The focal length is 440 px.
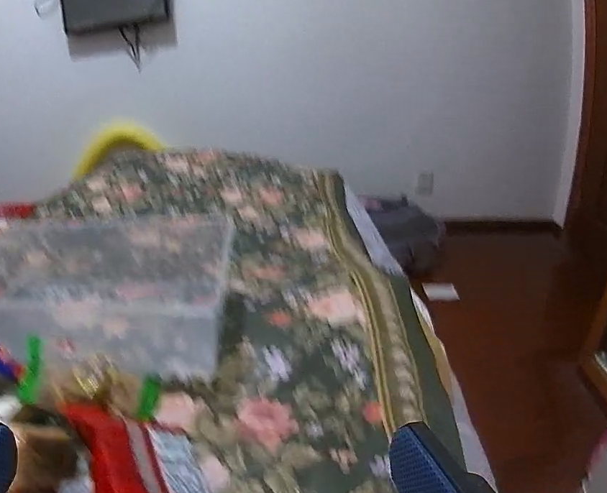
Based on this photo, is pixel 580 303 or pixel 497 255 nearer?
pixel 580 303

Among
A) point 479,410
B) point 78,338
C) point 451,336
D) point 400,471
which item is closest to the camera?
point 400,471

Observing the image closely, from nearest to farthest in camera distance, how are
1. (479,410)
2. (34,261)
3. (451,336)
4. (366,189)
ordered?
(34,261) → (479,410) → (451,336) → (366,189)

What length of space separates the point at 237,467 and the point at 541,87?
217.5 centimetres

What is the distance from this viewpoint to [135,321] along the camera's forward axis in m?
0.312

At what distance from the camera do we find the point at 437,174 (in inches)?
76.50

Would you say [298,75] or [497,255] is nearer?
[298,75]

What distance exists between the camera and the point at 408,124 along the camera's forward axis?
181.5cm

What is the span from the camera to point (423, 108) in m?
1.791

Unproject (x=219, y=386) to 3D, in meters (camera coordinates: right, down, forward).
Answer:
(-0.066, 0.113, 0.343)

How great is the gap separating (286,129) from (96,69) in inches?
30.57

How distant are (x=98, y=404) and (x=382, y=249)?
1.910ft

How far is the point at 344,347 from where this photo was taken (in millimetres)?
378

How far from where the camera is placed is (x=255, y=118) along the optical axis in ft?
5.543

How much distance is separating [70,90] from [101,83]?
12.7 cm

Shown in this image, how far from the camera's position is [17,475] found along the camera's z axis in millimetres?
178

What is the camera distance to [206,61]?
1.554 metres

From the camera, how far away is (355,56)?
5.413 ft

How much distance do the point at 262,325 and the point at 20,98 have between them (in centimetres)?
162.4

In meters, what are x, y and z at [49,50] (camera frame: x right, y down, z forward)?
(-0.913, -0.795, 1.390)

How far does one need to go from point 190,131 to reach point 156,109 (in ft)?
0.521

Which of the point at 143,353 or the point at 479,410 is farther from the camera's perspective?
the point at 479,410

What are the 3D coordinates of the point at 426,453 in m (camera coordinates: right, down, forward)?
(0.033, 0.049, 0.099)
